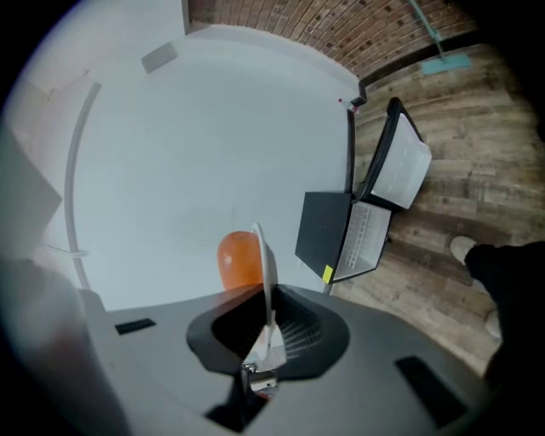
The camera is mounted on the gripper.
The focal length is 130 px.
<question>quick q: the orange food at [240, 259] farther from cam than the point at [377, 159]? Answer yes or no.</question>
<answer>no</answer>
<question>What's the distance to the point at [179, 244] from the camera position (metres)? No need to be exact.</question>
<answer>approx. 0.61 metres</answer>
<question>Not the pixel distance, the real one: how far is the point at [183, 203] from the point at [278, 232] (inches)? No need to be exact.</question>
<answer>approx. 22 inches</answer>
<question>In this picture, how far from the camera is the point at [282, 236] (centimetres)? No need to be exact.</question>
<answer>approx. 79 centimetres</answer>
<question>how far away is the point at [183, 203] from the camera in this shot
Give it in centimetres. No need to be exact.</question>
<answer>approx. 59 centimetres</answer>
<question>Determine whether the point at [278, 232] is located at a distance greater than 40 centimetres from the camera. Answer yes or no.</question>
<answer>yes</answer>
